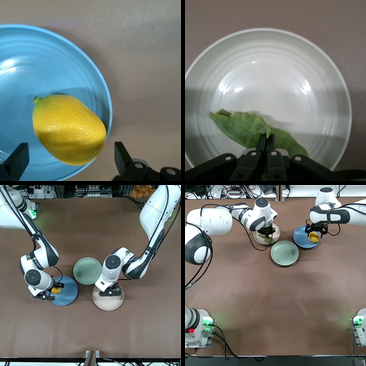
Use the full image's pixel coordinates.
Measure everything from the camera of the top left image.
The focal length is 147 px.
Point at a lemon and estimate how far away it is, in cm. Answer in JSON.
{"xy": [69, 130], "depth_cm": 12.9}
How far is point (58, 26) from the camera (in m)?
0.161
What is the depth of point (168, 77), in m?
0.180
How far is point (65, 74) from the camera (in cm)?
16.6
